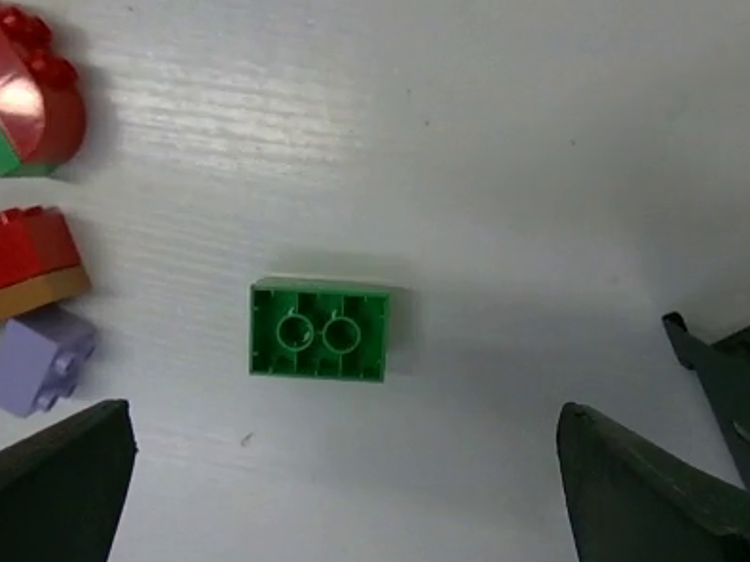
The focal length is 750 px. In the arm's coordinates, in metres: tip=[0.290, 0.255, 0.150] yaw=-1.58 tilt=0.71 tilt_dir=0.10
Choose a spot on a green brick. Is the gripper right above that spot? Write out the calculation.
Green brick: at (314, 331)
Where the gripper would land: (385, 330)
Offset right in the image ≈ -0.025 m
Offset up in the image ≈ 0.000 m
Image right, in the arm's axes = (cos(yaw), sin(yaw)) = (cos(-1.58), sin(-1.58)) = (-0.009, -1.000)
Image up, in the arm's axes = (-sin(yaw), cos(yaw)) = (1.000, -0.009)
Move = offset right × image right + offset up × image up = -0.025 × (-0.009, -1.000) + 0.000 × (1.000, -0.009) = (0.000, 0.025) m
Goal = tip + move = (0.290, 0.255) + (0.000, 0.025) = (0.290, 0.280) m
Length of the move = √(0.000² + 0.025²) = 0.025 m
Lined up (within 0.02 m)? 0.025 ≥ 0.02, so no
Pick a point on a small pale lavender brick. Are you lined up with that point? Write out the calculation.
Small pale lavender brick: at (44, 346)
Where the gripper would land: (385, 330)
Offset right in the image ≈ -0.116 m
Offset up in the image ≈ -0.006 m
Image right, in the arm's axes = (cos(yaw), sin(yaw)) = (cos(-1.58), sin(-1.58)) = (-0.009, -1.000)
Image up, in the arm's axes = (-sin(yaw), cos(yaw)) = (1.000, -0.009)
Move = offset right × image right + offset up × image up = -0.116 × (-0.009, -1.000) + (-0.006) × (1.000, -0.009) = (-0.005, 0.116) m
Goal = tip + move = (0.290, 0.255) + (-0.005, 0.116) = (0.285, 0.371) m
Length of the move = √((-0.005)² + 0.116²) = 0.116 m
Lined up (within 0.02 m)? 0.116 ≥ 0.02, so no
